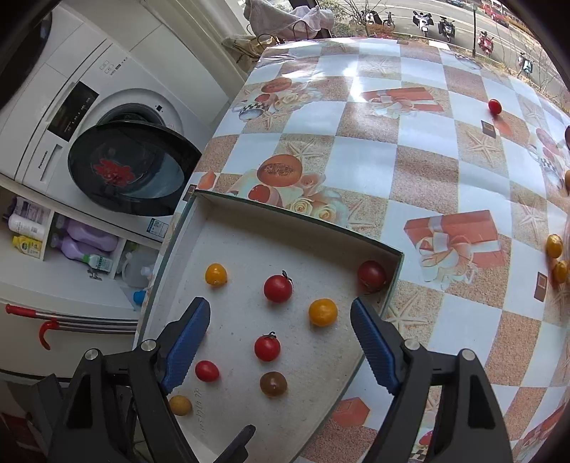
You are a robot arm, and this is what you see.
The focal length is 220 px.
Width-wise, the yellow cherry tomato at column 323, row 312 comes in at 2.1 cm.
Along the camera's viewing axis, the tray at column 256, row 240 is 21.2 cm out.
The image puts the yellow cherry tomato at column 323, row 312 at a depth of 15.2 cm.
